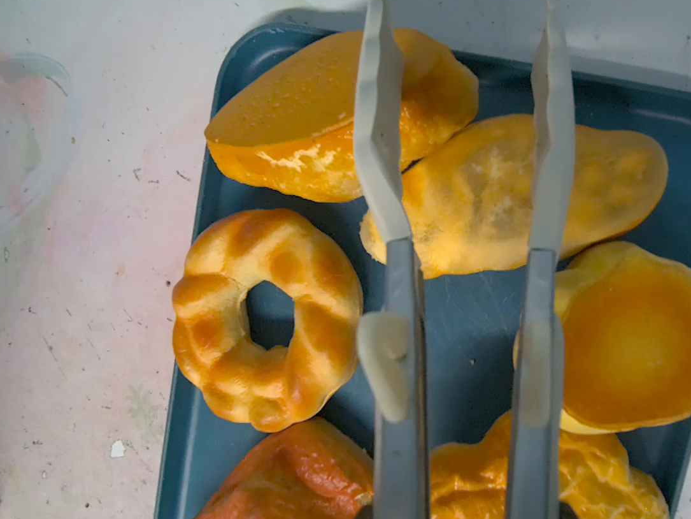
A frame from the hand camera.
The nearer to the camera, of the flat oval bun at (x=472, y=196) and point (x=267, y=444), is the flat oval bun at (x=472, y=196).
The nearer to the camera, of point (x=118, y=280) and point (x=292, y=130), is point (x=292, y=130).
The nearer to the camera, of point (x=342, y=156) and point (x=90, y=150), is point (x=342, y=156).
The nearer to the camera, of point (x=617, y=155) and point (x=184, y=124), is point (x=617, y=155).
